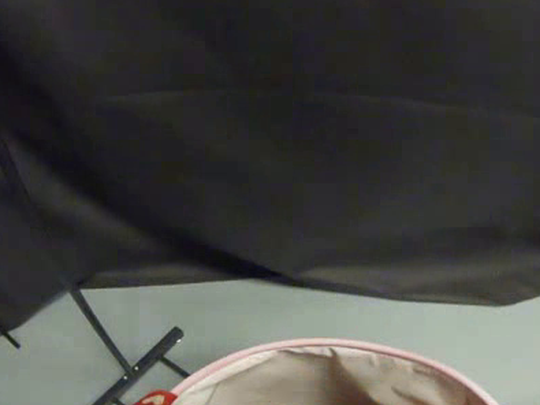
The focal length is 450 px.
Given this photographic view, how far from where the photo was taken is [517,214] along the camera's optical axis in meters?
0.82

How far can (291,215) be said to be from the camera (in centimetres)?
82.2

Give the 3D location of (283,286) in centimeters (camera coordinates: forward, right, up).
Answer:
(108.8, 3.4, -24.2)

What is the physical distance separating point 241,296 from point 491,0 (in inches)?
35.74

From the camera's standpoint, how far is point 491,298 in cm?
104.5

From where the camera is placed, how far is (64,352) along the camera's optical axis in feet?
3.16

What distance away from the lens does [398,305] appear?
108.0cm

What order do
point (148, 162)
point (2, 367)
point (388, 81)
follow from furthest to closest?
point (2, 367)
point (148, 162)
point (388, 81)

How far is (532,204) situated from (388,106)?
43.8 cm

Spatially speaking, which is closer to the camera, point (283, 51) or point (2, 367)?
point (283, 51)

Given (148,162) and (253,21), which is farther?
(148,162)

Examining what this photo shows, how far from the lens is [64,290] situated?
1056 mm

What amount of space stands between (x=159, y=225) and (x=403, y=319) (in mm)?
673

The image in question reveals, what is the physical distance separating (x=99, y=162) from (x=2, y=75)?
0.24 m

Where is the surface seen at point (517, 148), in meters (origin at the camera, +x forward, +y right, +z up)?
(0.691, 0.443, 0.116)

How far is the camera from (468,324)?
3.427 ft

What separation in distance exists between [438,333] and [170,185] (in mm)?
792

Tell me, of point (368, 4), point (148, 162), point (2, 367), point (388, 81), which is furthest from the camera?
point (2, 367)

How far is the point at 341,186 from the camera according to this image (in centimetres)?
76.6

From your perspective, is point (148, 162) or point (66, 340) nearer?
point (148, 162)

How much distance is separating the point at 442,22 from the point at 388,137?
0.762ft

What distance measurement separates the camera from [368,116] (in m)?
0.66

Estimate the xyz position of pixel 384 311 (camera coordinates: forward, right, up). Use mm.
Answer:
(1070, 297, -318)
